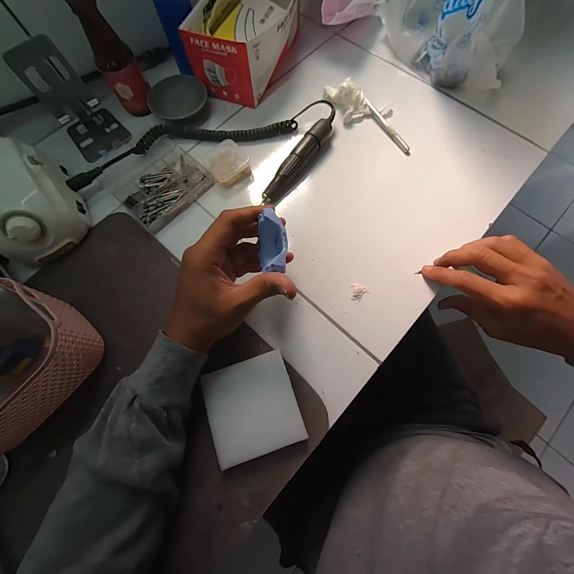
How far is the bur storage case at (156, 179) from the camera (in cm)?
37.6
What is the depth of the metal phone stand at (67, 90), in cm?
36.3
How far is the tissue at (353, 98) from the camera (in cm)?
40.0
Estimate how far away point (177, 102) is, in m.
0.397
